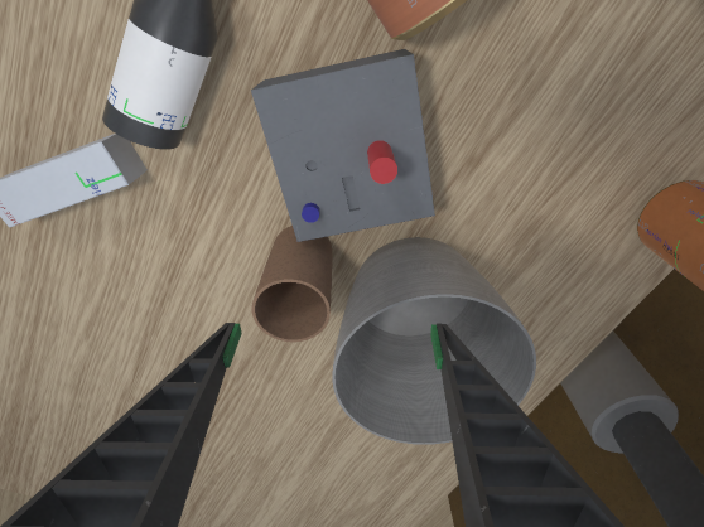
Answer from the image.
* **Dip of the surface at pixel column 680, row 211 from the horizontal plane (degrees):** 90
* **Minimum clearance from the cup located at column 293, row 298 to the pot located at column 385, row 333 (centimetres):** 1.1
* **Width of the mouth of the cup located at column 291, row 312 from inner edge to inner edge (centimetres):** 4.9
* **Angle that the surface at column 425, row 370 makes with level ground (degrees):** 80
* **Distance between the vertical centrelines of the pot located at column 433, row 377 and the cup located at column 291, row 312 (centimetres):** 10.6
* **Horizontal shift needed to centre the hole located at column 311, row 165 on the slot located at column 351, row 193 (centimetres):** 3.3
